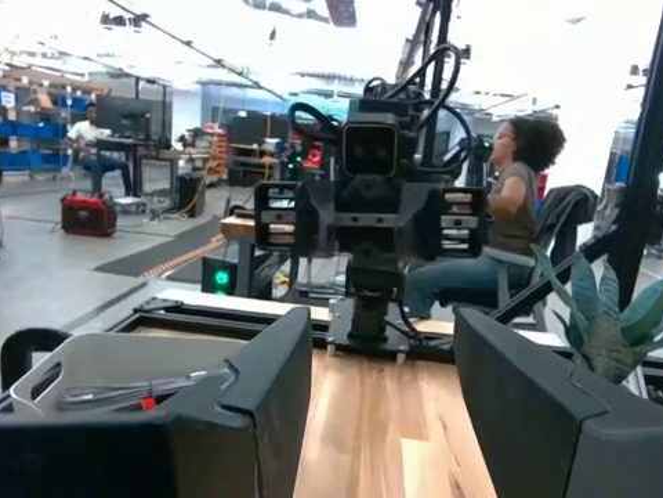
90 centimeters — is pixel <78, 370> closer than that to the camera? yes
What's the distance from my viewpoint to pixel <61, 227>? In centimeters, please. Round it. Looks like 457 centimeters.
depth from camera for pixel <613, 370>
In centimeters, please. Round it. It's 46 centimeters away.
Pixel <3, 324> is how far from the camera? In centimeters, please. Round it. That's 256 centimeters.
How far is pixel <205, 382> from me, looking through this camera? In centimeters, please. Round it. It's roughly 7 centimeters from the lens.
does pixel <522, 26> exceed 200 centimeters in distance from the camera yes
